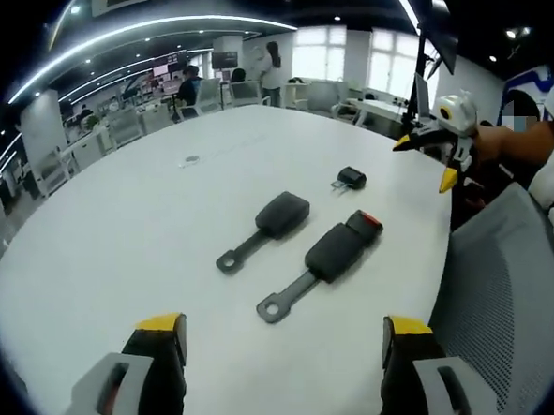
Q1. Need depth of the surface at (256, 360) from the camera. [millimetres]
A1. Around 144 mm.

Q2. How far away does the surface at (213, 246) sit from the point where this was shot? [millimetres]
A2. Around 253 mm.

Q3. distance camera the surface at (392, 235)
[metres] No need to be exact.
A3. Around 0.28 m.

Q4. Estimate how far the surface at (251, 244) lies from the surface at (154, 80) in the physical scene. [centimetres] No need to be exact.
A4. Around 434 cm.

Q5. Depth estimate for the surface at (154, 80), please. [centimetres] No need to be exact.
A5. Around 276 cm.

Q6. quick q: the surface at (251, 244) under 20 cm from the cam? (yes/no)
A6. No.

